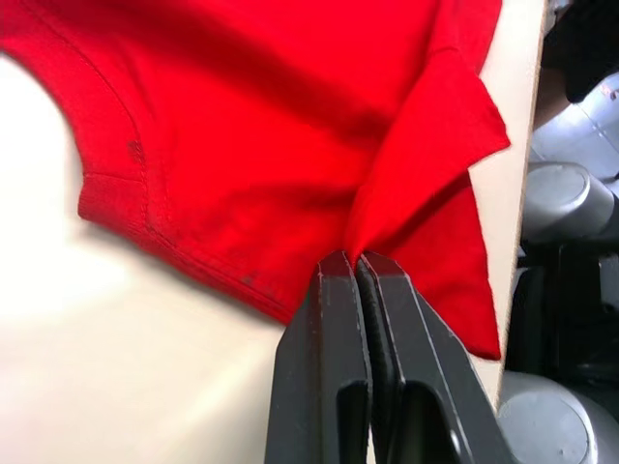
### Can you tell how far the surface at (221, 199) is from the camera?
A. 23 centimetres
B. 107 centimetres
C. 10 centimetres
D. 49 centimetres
C. 10 centimetres

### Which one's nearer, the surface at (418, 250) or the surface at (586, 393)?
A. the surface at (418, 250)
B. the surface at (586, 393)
A. the surface at (418, 250)

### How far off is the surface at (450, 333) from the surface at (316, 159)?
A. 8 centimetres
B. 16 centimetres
A. 8 centimetres

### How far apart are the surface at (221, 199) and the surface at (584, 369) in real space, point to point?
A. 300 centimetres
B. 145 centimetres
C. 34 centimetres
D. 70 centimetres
C. 34 centimetres

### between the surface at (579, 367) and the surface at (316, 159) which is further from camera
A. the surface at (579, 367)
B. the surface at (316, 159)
A. the surface at (579, 367)

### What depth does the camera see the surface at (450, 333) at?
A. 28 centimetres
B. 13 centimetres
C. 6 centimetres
C. 6 centimetres

